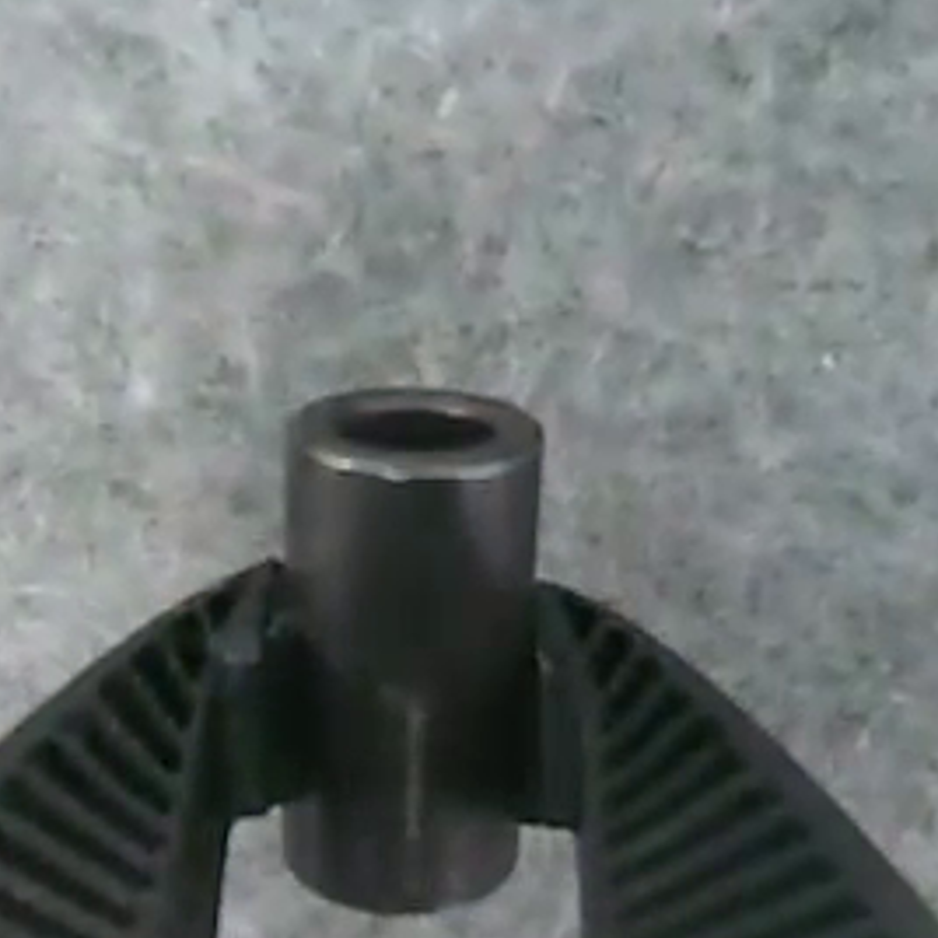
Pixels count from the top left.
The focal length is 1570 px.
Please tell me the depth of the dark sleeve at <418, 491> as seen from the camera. Approx. 113 mm.
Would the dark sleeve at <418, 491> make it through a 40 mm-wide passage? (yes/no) Yes.
